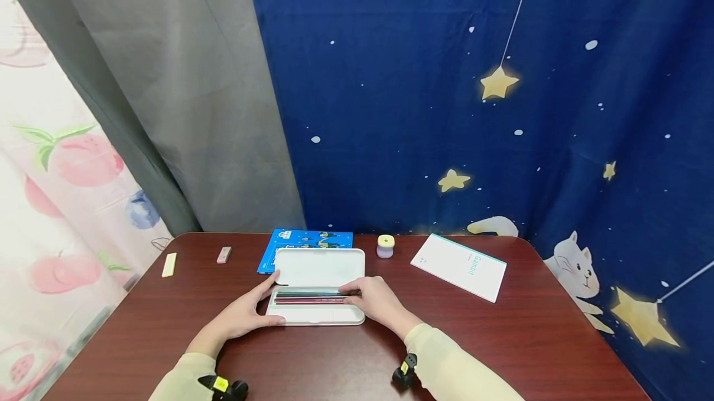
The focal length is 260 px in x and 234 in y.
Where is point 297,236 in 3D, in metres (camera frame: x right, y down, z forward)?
(-0.182, 0.111, 0.721)

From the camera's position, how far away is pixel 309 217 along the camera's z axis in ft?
2.321

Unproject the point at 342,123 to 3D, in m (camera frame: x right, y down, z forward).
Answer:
(-0.044, -0.171, 0.533)

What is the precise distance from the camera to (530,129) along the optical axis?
0.564 meters

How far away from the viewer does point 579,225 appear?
23.50 inches

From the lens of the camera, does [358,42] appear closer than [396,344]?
Yes

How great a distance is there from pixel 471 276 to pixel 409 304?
0.172 m

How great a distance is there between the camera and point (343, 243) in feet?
2.308

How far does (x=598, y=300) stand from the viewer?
0.534m

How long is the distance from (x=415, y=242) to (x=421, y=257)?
5.9 centimetres

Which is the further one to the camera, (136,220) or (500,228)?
(500,228)

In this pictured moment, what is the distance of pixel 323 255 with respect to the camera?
60.2cm

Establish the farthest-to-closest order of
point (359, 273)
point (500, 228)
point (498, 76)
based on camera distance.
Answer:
point (500, 228) > point (359, 273) > point (498, 76)

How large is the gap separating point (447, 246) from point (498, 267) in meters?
0.133

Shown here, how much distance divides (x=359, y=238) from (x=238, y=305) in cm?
34.9

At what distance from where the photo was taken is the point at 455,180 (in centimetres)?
63.8

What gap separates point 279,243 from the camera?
2.305 feet

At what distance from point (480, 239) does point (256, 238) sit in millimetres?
629

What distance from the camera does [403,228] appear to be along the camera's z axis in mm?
738

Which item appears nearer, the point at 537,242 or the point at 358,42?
the point at 358,42

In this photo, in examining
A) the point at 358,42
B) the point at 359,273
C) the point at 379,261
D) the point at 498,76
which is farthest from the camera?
the point at 379,261

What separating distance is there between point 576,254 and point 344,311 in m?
0.526

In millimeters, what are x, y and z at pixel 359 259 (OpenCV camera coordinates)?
(-10, 150, 599)
